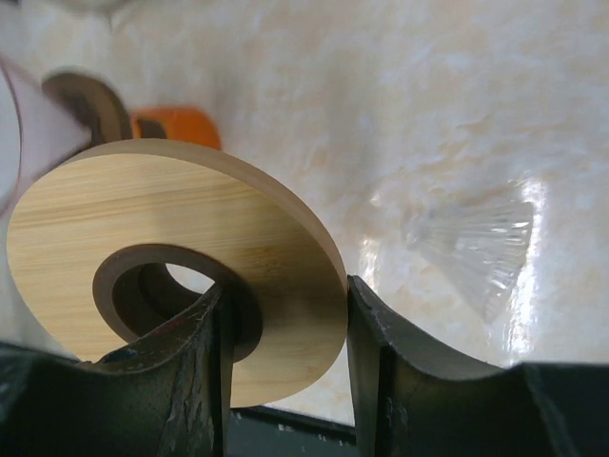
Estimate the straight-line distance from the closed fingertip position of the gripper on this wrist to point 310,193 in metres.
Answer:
0.228

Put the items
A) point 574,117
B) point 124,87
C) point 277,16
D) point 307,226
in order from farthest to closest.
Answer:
point 124,87 > point 277,16 > point 574,117 > point 307,226

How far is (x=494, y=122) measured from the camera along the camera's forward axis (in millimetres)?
305

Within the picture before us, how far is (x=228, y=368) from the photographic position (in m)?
0.118

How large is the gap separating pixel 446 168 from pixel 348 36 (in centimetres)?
14.8

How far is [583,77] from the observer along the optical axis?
0.919ft

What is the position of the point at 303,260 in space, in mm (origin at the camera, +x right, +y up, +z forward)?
(0, -9, 118)

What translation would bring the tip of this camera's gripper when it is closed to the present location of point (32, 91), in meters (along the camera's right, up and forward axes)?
(-0.149, 0.099, 0.058)

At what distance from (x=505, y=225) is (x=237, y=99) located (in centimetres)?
28.0

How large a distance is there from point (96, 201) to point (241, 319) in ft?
0.199

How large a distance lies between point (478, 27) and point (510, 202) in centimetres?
14.5

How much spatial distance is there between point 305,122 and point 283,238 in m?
0.269

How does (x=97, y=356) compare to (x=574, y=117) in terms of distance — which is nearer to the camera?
(x=97, y=356)

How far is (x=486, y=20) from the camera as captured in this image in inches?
11.67

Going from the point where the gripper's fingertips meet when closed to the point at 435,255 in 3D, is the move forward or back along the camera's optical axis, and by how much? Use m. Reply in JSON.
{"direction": "forward", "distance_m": 0.188}

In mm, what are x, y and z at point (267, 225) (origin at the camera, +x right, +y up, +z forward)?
(-11, 2, 111)

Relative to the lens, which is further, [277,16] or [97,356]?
[277,16]

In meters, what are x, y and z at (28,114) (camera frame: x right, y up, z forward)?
(-0.150, 0.063, 0.200)

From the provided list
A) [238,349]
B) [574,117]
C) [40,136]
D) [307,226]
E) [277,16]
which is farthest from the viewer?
[277,16]

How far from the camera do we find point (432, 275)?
13.40 inches

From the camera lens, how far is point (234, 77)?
14.90 inches

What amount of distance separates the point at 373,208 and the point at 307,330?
0.233 m

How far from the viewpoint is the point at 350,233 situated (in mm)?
361

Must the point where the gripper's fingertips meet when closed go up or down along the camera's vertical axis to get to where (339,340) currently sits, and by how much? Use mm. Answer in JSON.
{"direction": "down", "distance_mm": 19}

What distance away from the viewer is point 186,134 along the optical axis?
349 millimetres

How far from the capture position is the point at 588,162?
28.7cm
